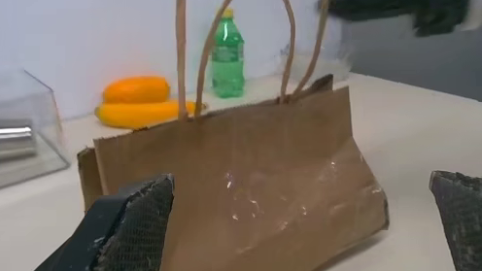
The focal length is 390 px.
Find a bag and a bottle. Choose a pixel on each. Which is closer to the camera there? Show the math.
Bag: pixel (279, 192), depth ≈ 25.9 cm
Bottle: pixel (227, 53), depth ≈ 68.2 cm
Comparison: 25.9 < 68.2
Closer: bag
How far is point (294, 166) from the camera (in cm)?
27.0
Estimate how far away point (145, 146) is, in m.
0.204
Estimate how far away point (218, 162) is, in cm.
23.5
